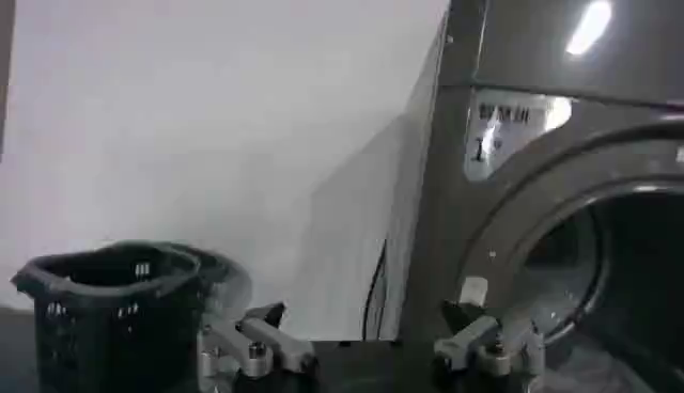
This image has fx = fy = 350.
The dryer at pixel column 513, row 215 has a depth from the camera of 4 cm.
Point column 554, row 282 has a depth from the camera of 10 cm.
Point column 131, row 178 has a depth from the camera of 11 cm.
